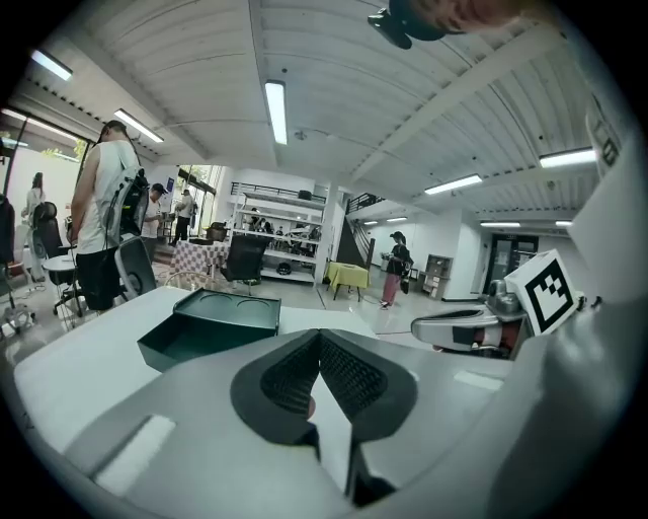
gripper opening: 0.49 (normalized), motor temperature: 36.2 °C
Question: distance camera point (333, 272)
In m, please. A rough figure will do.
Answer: 2.9m.

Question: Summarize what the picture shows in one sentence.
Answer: A fisheye view from a gripper shows an open green container on a white table in a spacious room with people, chairs and shelves in the background.

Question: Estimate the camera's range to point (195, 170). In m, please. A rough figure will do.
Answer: 3.8m.

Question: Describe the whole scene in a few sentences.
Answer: A wrist or hand-held camera looks past a gripper with dark textured fingers toward a white table holding an open dark green box. Beyond it is a large, bright indoor space with office chairs, white shelves, covered tables and several people standing around. Long ceiling lights hang overhead, and a black-and-white square marker is visible on the right.

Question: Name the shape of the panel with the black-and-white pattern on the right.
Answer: Square

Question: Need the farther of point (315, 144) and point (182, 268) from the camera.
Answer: Point (315, 144).

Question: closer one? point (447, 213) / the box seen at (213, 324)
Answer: The box seen at (213, 324).

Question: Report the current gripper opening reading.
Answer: The gripper opening reads 0.49 on its normalized scale.

